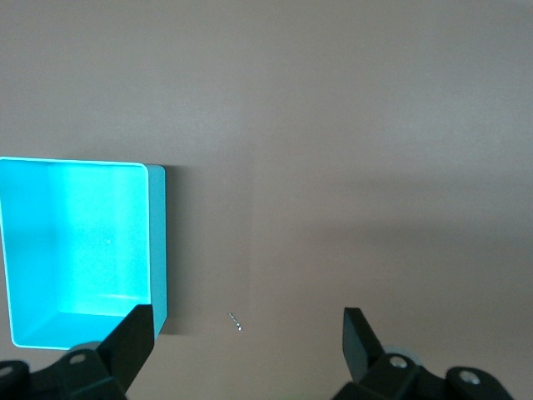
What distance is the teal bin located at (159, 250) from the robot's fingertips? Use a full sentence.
The gap between the jaw tips and the teal bin located at (159, 250) is about 17.5 in.

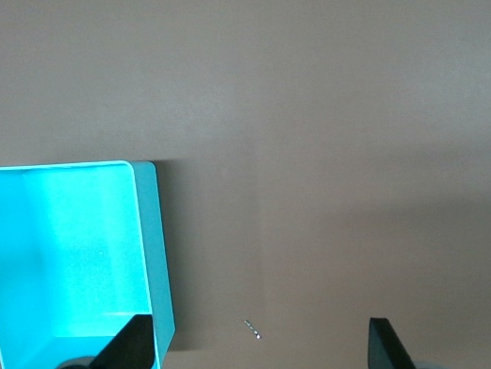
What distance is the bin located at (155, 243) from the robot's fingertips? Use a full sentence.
The gap between the jaw tips and the bin located at (155, 243) is about 17.5 in.

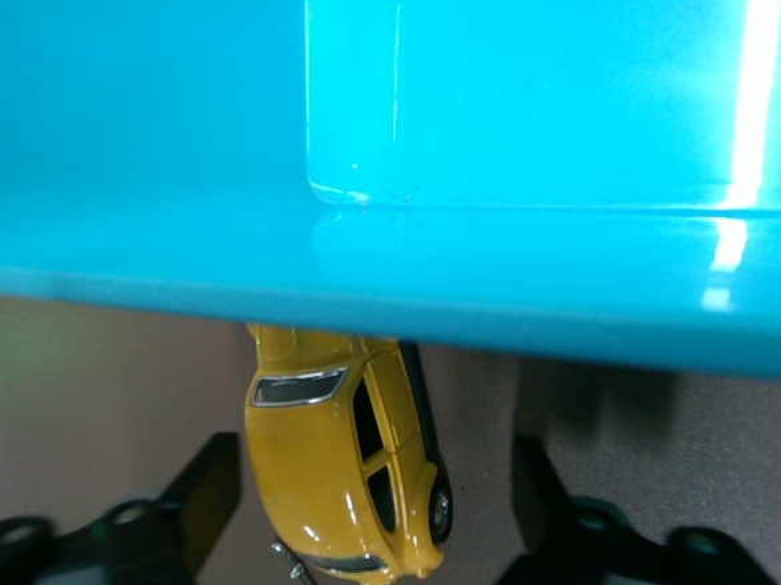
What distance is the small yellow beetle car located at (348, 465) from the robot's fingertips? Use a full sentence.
The gap between the jaw tips and the small yellow beetle car located at (348, 465) is about 1.3 in.

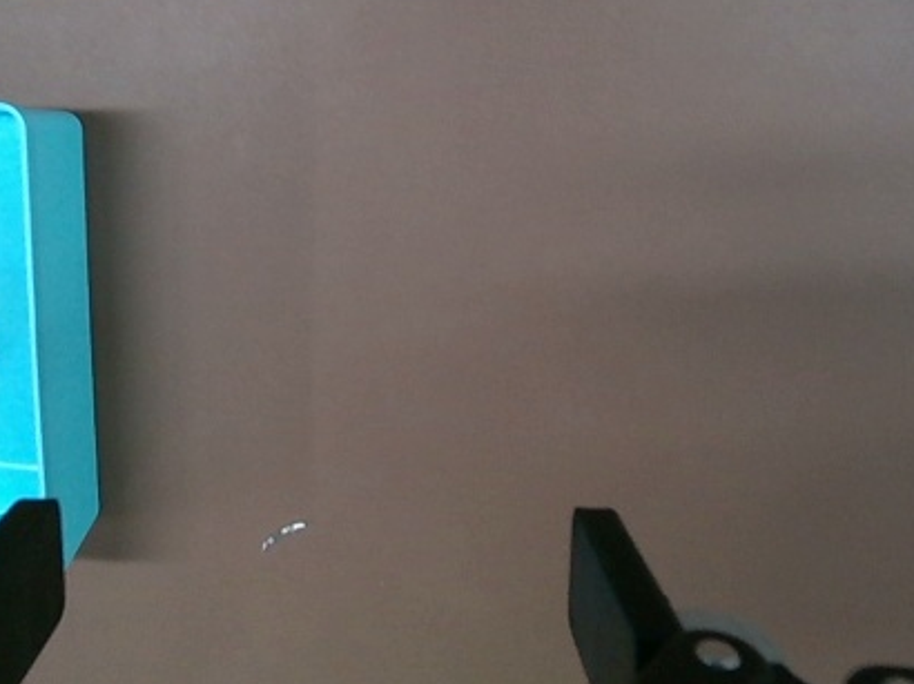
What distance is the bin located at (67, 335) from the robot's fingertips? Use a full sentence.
The gap between the jaw tips and the bin located at (67, 335) is about 17.7 in.

